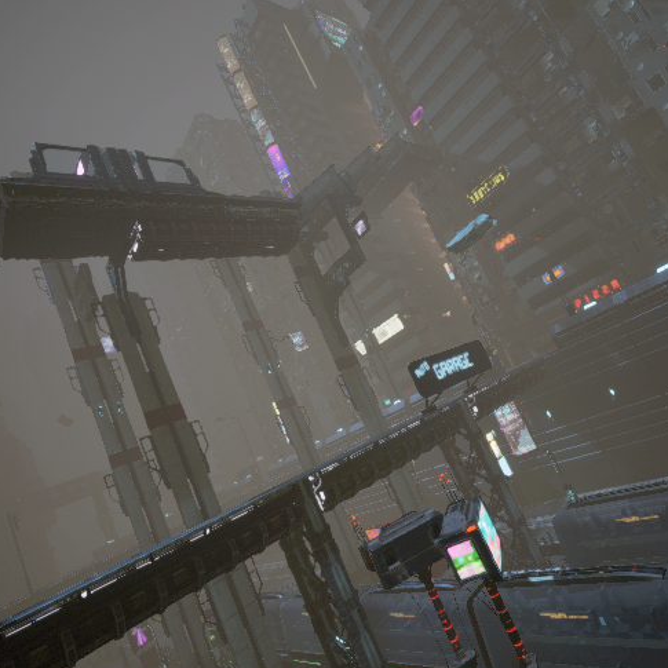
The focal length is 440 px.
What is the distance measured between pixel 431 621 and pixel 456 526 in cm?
1091

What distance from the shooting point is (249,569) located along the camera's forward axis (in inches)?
2907

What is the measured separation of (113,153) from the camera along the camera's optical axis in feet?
87.7

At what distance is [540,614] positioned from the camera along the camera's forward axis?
14.7m

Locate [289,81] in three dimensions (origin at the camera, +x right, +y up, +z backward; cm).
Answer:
(-656, 3935, -7163)

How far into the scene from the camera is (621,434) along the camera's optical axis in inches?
1301

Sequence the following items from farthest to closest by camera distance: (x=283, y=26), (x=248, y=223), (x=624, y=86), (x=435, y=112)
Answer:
(x=283, y=26), (x=435, y=112), (x=624, y=86), (x=248, y=223)

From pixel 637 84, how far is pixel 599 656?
151ft

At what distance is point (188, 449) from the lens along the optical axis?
2743 cm

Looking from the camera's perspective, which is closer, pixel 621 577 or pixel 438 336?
pixel 621 577

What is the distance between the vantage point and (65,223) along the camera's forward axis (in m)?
24.8

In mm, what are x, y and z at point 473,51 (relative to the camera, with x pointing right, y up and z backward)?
(15122, 30194, -47541)

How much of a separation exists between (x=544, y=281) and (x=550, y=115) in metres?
17.2

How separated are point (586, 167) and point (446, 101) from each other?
57.8 ft

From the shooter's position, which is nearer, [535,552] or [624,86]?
[535,552]

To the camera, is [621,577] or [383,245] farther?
[383,245]

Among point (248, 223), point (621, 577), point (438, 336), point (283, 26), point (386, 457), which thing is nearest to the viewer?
point (621, 577)

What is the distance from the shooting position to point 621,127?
133 feet

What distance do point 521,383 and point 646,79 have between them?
30.6m

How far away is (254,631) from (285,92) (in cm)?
7311

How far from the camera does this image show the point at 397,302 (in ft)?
205

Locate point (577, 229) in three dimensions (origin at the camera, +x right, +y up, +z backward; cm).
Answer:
(2407, 1021, -4198)

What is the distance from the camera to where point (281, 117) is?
2988 inches
